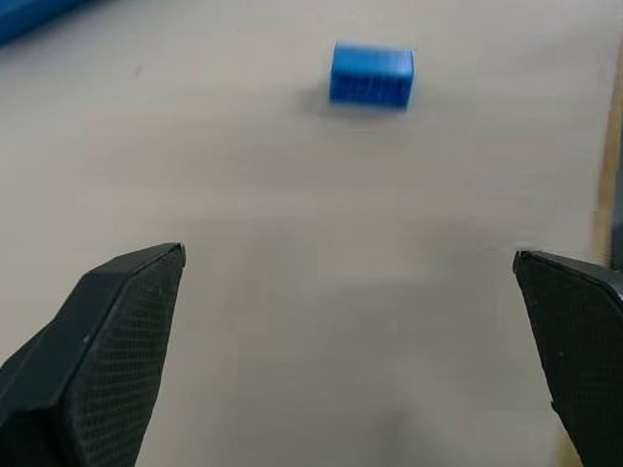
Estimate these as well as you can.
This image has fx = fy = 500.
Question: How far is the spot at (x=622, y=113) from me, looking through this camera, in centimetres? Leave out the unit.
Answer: 20.6

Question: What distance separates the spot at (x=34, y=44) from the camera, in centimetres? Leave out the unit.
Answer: 23.6

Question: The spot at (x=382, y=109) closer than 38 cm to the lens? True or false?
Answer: true

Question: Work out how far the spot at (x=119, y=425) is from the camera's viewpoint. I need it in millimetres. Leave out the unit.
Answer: 69

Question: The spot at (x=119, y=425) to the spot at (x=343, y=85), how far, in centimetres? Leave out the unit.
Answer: 16.0

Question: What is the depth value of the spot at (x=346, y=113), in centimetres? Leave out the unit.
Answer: 20.0

